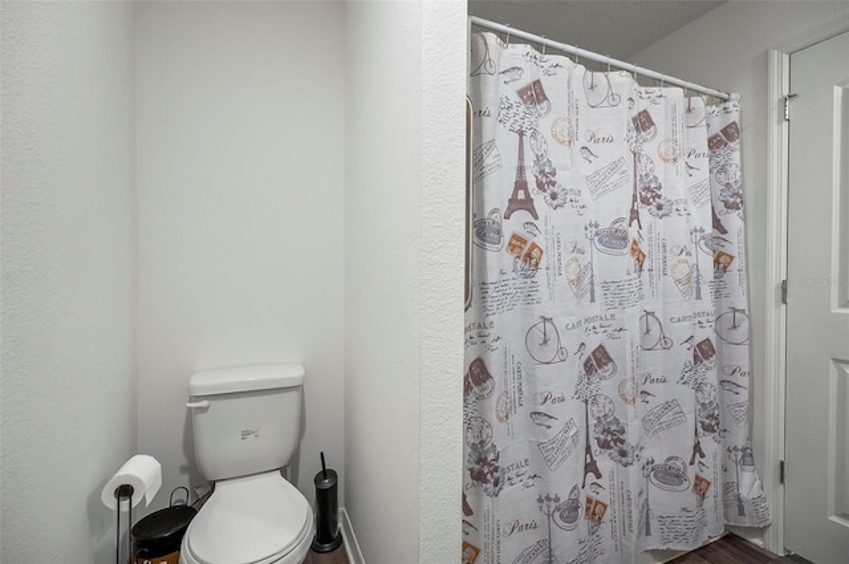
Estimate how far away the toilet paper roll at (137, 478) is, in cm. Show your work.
Opposite edges: (104, 485), (161, 485)
Real size ≈ 16.6 cm
Size in pixels = 161 - 104 = 57 px
Focal length ≈ 380 px
Distance = focal length · real size / size in pixels = 380 · 16.6 / 57 = 110.7 cm
